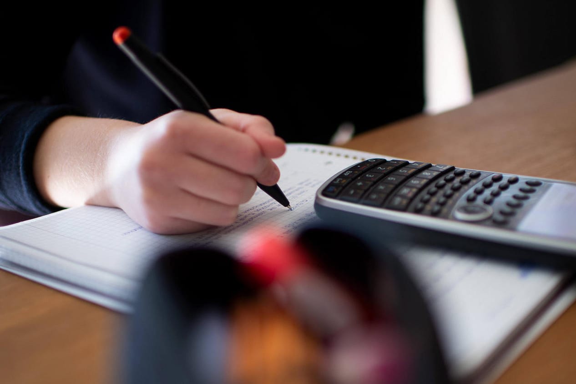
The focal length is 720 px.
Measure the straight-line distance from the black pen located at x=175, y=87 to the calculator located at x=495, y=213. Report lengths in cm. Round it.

18cm

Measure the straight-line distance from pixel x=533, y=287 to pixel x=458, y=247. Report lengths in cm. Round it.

4cm

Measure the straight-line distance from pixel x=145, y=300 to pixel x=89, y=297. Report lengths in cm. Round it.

11cm

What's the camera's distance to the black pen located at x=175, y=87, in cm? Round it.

37cm

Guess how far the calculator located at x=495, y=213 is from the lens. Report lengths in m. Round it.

0.35m

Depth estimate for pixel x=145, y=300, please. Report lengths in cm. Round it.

24cm

